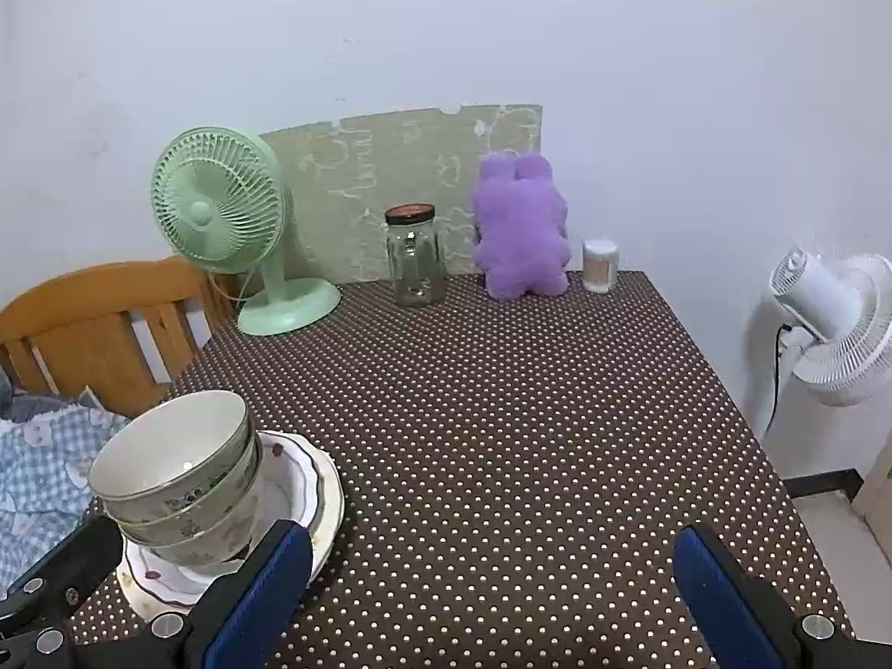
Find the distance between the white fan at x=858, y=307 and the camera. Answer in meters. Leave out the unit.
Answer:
0.605
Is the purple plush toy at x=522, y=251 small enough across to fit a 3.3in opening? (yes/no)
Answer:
no
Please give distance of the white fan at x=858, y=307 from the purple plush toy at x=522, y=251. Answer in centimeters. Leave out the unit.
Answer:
57.3
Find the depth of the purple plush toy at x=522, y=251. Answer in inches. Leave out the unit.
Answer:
25.2
